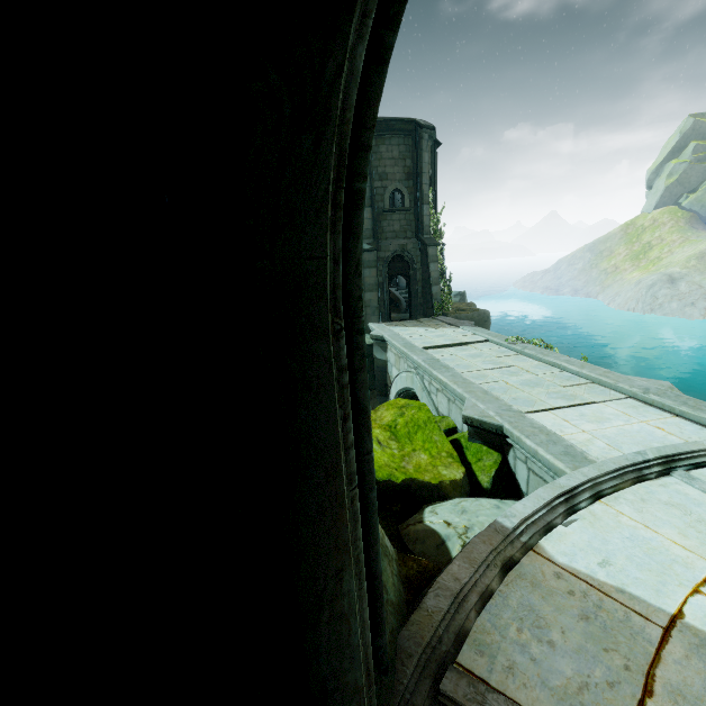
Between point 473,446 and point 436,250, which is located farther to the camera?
point 436,250

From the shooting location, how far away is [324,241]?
47.1 inches

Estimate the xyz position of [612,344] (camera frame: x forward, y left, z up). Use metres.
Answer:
(40.47, -29.35, 0.95)

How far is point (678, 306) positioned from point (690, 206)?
27.8 metres

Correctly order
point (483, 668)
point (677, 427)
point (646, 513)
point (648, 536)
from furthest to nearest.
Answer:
point (677, 427) > point (646, 513) > point (648, 536) > point (483, 668)

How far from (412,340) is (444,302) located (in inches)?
291

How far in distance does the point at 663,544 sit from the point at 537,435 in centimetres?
243

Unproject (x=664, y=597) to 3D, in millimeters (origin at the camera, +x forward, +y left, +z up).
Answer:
(3535, -3092, -2415)

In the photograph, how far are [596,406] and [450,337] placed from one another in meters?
7.07

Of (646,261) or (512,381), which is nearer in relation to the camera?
(512,381)

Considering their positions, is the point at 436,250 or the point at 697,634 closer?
the point at 697,634

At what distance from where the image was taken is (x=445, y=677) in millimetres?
2993

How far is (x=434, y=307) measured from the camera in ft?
64.1

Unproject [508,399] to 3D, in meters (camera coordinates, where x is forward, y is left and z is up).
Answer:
(8.51, -3.72, -1.11)

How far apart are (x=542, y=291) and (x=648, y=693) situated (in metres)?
70.4

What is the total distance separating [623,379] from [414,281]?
12.1m

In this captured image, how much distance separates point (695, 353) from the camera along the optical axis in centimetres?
3234

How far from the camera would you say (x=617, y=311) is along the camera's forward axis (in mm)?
43881

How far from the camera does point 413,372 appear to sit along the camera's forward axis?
12.5 m

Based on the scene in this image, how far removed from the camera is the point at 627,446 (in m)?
6.28

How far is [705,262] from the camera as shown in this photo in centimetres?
4025

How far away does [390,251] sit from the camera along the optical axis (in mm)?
18745

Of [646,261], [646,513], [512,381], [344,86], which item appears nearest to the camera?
[344,86]
